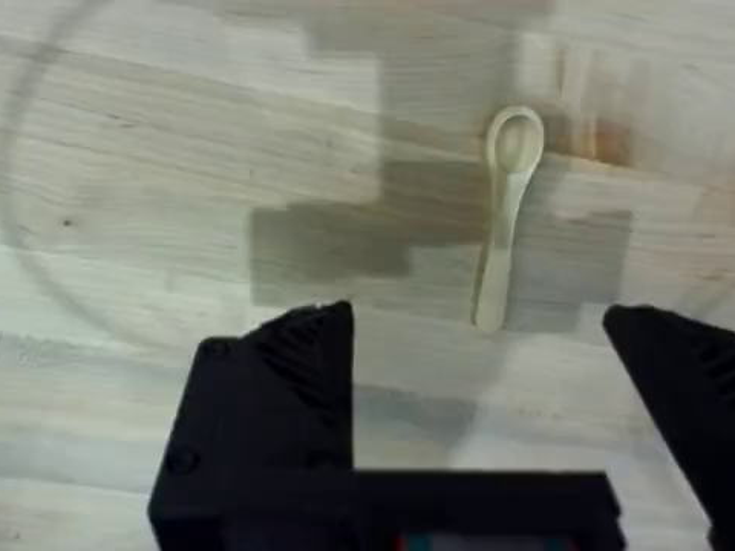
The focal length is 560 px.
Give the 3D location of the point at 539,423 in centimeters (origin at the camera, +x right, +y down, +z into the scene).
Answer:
(9.6, 8.3, 31.4)

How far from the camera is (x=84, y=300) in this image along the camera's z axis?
26.8 cm

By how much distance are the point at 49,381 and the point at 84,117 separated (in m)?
0.14

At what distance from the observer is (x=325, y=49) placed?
0.775ft

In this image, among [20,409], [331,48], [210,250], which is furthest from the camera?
[20,409]

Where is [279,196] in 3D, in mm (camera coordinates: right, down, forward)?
(-41, -36, 257)

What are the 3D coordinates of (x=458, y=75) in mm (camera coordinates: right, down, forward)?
(39, -87, 244)

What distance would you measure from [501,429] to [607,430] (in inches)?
2.40

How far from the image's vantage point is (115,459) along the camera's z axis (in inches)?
11.93

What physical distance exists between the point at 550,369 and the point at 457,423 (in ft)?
0.19

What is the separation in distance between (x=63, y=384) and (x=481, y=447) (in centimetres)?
22.8

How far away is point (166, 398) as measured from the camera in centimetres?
29.1

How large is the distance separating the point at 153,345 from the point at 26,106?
12.2 centimetres

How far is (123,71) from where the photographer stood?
9.19 inches

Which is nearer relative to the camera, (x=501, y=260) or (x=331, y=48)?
(x=331, y=48)

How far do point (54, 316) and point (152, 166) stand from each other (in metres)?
0.09

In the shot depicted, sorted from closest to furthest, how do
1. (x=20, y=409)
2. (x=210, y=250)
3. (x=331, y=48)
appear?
(x=331, y=48) < (x=210, y=250) < (x=20, y=409)

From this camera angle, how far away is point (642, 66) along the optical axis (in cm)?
24.8

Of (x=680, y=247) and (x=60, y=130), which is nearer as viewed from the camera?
(x=60, y=130)

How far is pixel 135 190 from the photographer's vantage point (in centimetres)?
25.1

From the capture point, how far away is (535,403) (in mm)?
309

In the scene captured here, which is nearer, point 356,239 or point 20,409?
point 356,239

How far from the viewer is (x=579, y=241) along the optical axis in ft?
0.91
